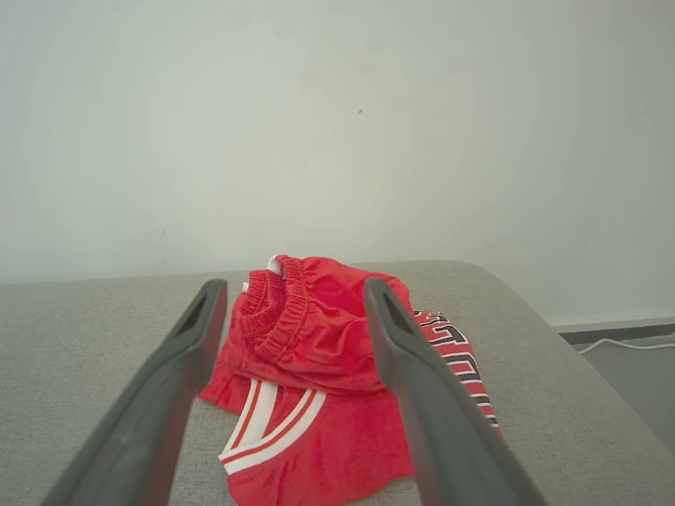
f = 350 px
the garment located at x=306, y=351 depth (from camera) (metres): 0.247
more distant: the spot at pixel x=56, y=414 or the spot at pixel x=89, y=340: spot at pixel x=89, y=340
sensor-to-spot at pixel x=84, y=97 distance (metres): 0.511
